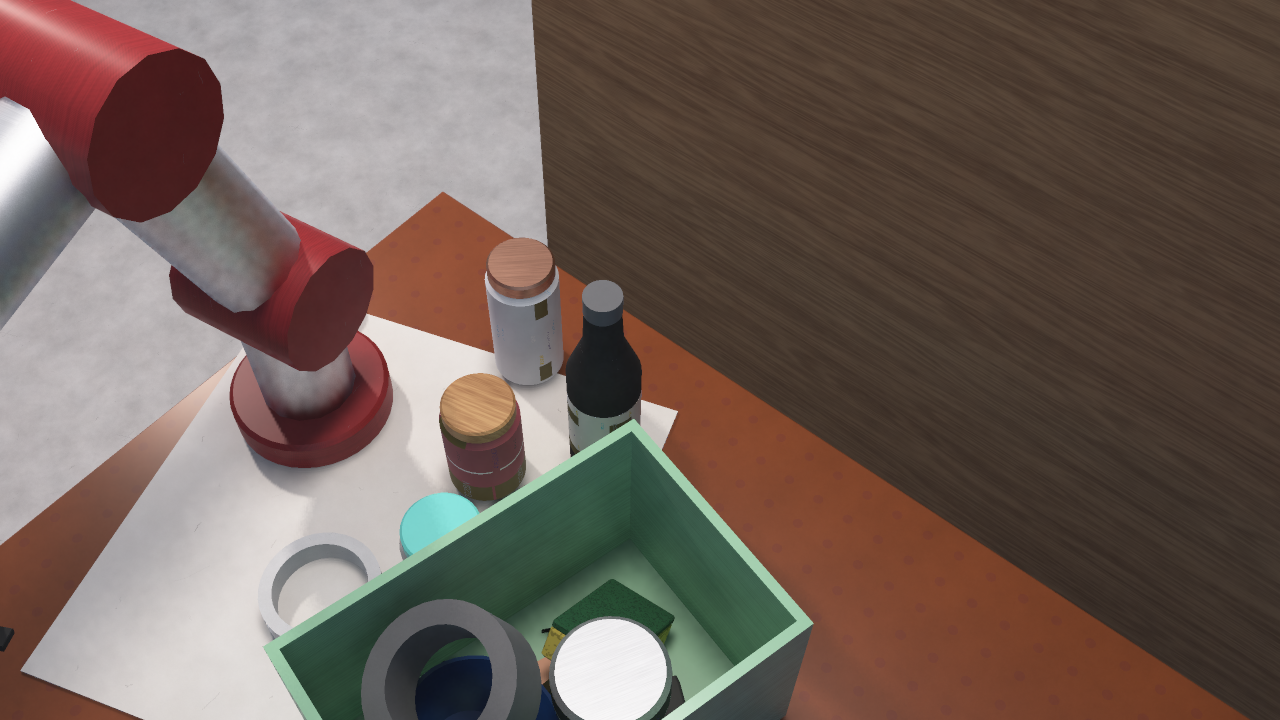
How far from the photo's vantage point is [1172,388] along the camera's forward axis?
1.032 meters

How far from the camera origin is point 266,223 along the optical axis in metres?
0.891

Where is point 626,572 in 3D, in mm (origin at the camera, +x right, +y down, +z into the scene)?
(-11, 175, 1040)

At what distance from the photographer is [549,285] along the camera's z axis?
1.054 metres

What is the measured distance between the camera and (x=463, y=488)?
106.7cm

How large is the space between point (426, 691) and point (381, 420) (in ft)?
0.920

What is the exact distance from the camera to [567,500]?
93.5cm

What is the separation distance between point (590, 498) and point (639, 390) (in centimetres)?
9.8

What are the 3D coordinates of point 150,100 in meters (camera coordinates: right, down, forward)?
(-0.274, -0.145, 0.709)

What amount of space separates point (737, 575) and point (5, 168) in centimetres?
52.5

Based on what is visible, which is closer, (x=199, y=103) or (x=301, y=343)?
(x=199, y=103)

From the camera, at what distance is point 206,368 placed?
2036 mm

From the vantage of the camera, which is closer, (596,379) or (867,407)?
(596,379)

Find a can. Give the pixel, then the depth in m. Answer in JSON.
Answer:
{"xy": [610, 672], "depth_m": 0.867}

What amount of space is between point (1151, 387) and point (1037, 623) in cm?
21.7

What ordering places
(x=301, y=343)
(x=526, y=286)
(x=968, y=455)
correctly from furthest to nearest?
(x=968, y=455) → (x=526, y=286) → (x=301, y=343)

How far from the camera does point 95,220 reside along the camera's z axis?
7.275ft

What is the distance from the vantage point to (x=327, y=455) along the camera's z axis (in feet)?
3.553
